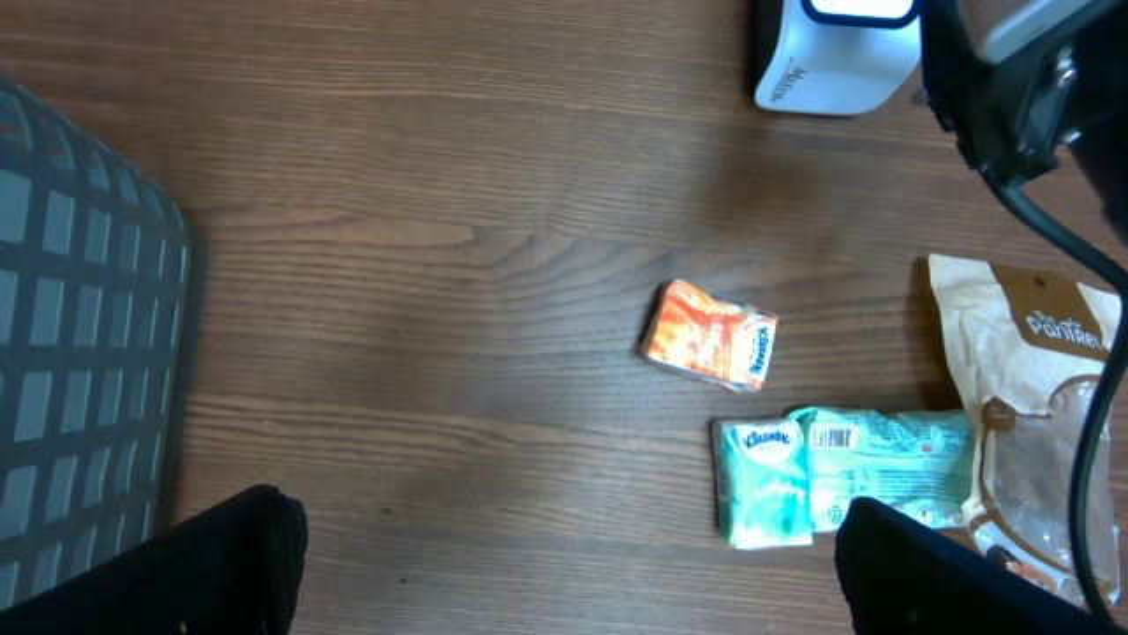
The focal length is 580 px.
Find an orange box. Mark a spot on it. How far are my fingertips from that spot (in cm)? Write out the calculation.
Where the fingertips would meet: at (561, 522), depth ~ 9.5 cm
Orange box: at (711, 336), depth ~ 34.9 cm
Forward = object depth - fingertip depth = 34.9 - 9.5 = 25.4 cm
Right of the fingertips ~ 8.9 cm
Down from the fingertips ~ -2.4 cm
Total distance = sqrt(forward**2 + right**2 + down**2) = sqrt(25.4**2 + 8.9**2 + (-2.4)**2) = 27.0 cm
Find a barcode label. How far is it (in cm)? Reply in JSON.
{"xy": [829, 438], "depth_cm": 35.5}
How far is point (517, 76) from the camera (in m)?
0.388
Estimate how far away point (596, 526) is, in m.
0.365
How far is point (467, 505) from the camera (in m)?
0.362
